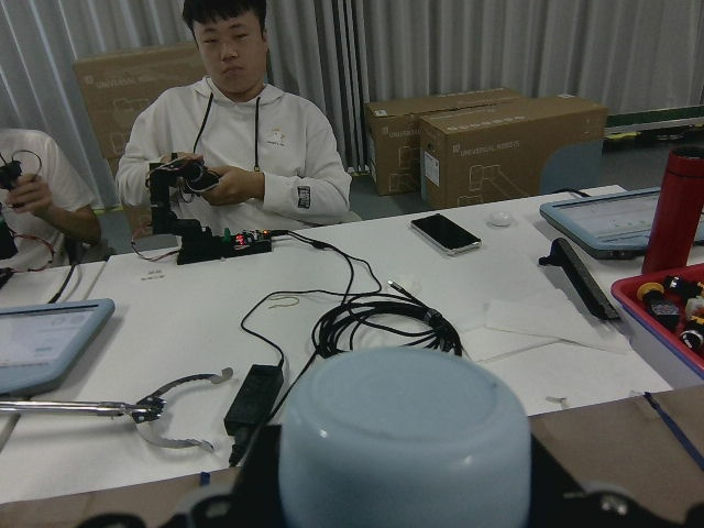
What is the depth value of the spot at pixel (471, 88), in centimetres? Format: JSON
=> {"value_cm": 330.9}
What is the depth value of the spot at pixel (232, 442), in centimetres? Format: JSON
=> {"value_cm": 63.8}
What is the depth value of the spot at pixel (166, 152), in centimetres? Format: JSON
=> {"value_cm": 138.3}
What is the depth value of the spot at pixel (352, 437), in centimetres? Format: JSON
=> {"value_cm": 10.7}
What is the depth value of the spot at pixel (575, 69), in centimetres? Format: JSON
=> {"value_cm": 335.8}
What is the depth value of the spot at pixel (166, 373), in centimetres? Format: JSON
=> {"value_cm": 75.8}
